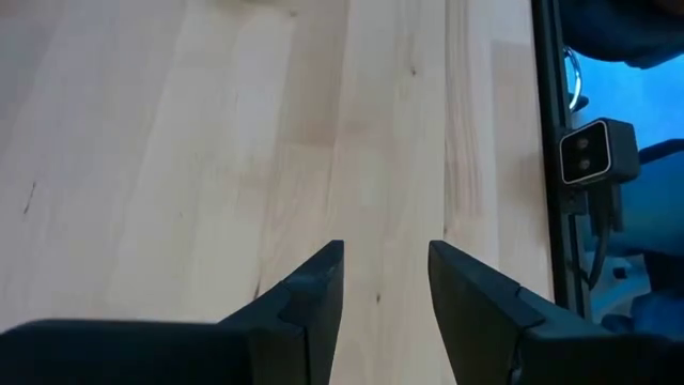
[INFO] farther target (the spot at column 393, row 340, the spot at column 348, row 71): The spot at column 348, row 71.
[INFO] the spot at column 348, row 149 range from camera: 28.0 cm.
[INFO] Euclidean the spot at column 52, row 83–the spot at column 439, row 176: 30.9 cm.
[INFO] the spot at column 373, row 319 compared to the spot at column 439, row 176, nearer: The spot at column 373, row 319.
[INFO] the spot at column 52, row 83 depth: 26.0 cm.
